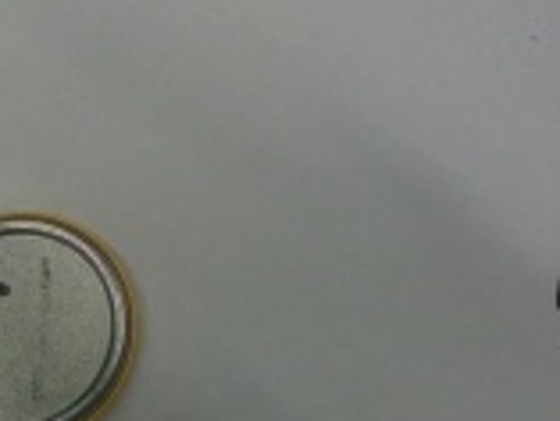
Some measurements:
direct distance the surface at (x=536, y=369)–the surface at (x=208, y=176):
0.071 m
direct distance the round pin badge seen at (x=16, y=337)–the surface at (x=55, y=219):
0.024 m
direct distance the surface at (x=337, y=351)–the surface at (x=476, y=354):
0.026 m
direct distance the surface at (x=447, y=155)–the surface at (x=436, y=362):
0.043 m
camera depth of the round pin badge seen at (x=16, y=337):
0.143 m
